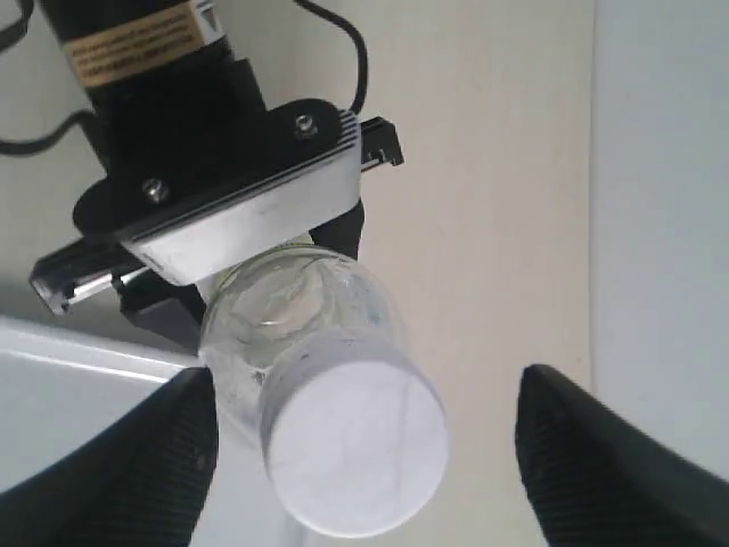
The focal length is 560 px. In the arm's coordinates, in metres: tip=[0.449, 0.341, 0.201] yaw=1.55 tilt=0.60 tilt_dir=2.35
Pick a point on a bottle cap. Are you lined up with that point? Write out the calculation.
Bottle cap: pixel (353, 450)
Where the gripper would land if lowered straight down: (370, 408)
Error right in the image ≈ -0.004 m
Error up in the image ≈ -0.008 m
Image right, in the arm's axes = (cos(yaw), sin(yaw)) = (cos(1.55), sin(1.55)) = (0.021, 1.000)
Image up, in the arm's axes = (-sin(yaw), cos(yaw)) = (-1.000, 0.021)
Move = error right × image right + error up × image up = -0.004 × (0.021, 1.000) + (-0.008) × (-1.000, 0.021) = (0.008, -0.004) m
Goal = tip + move = (0.449, 0.341) + (0.008, -0.004) = (0.457, 0.337) m
Distance to move = √(0.008² + (-0.004)²) = 0.009 m
Lined up (within 0.02 m)? 0.009 < 0.02, so yes
